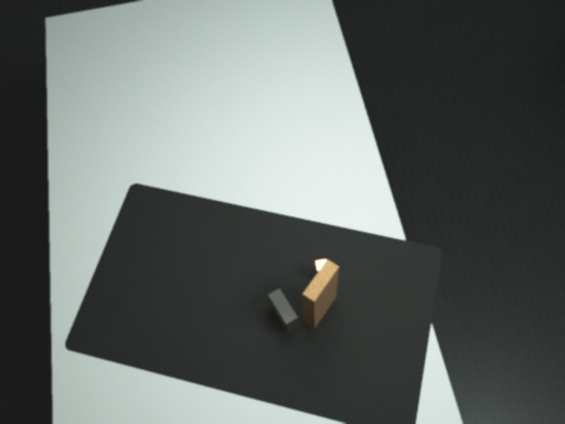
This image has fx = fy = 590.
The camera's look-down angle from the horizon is 64 deg.
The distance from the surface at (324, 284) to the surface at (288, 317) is 128 mm.
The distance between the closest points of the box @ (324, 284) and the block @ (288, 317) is 12 mm.
